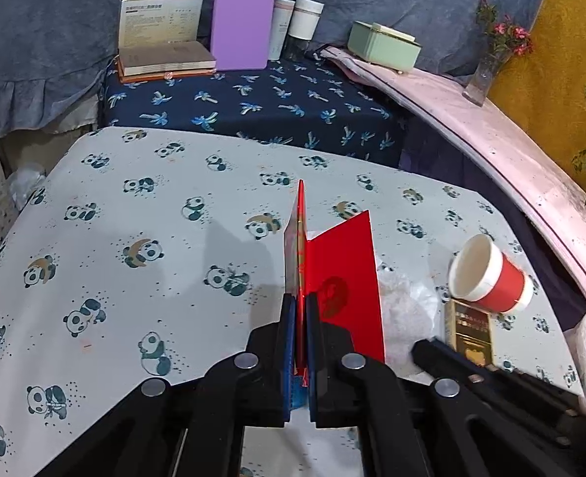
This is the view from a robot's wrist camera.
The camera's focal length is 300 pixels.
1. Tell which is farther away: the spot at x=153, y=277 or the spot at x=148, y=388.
spot at x=153, y=277
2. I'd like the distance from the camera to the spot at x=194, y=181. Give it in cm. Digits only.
31.1
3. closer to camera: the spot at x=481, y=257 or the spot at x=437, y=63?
spot at x=481, y=257
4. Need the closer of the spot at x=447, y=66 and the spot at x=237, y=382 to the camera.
spot at x=237, y=382
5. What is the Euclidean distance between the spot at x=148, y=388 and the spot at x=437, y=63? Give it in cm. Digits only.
134.8
